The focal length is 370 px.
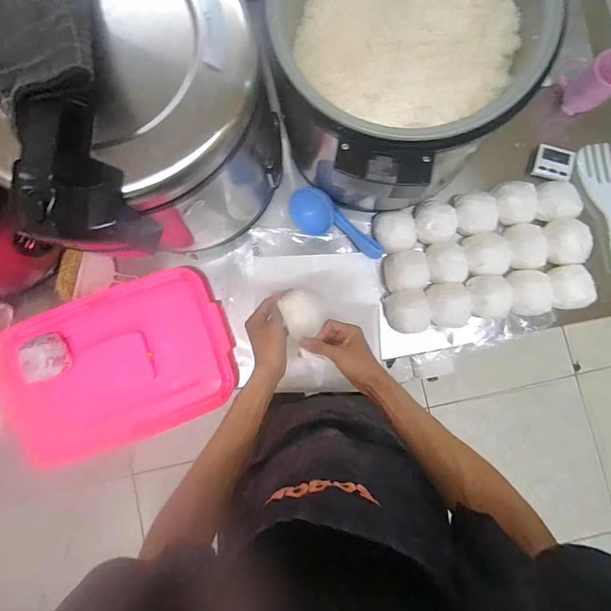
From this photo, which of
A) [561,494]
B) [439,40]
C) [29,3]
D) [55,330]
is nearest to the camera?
[29,3]

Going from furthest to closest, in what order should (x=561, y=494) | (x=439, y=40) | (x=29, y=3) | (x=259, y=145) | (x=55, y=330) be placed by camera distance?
(x=561, y=494), (x=55, y=330), (x=259, y=145), (x=439, y=40), (x=29, y=3)

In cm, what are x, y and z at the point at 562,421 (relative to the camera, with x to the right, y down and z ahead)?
(101.9, 45.2, 149.1)

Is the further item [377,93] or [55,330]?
[55,330]

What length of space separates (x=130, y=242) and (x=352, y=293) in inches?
16.51

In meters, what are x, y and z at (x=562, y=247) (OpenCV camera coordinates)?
(0.478, -0.111, 0.672)

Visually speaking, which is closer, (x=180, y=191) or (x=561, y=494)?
(x=180, y=191)

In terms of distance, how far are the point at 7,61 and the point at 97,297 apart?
17.98 inches

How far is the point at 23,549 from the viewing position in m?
1.541

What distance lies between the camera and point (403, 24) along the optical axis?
0.519 meters

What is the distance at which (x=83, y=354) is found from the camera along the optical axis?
2.457 feet

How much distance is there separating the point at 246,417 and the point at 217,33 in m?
0.463

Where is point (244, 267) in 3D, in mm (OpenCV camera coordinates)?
(-122, -79, 743)

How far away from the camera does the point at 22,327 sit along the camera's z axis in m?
0.741

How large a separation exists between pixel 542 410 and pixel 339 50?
5.210 ft

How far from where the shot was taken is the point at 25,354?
2.267ft

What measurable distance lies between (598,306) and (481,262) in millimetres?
281

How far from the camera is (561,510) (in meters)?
1.523

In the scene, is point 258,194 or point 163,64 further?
point 258,194

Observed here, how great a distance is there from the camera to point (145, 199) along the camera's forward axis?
0.420 m

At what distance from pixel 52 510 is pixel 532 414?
6.488ft

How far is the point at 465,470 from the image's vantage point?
430 millimetres

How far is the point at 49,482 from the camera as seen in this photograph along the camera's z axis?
1548 millimetres
